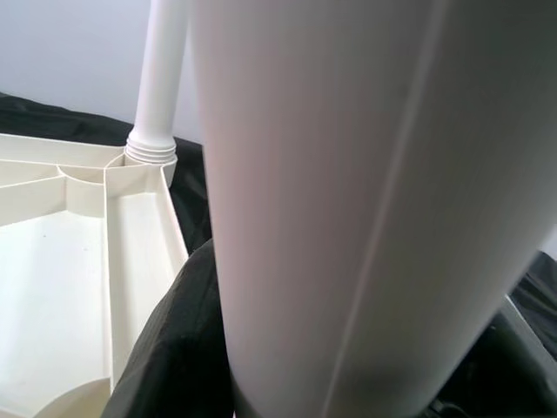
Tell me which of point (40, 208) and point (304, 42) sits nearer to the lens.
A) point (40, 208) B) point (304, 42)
B
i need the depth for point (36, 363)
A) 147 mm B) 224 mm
B
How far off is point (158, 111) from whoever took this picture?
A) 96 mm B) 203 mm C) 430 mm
C
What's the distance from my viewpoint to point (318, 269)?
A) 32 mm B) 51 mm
B
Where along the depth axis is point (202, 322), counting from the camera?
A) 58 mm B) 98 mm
A
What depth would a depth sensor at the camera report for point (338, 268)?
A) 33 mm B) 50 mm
B
